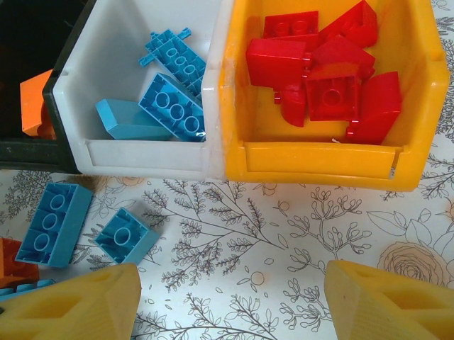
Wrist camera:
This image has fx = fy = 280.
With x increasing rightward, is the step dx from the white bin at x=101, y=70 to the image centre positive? Yes.
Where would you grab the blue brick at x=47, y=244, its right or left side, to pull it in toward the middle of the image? Right.
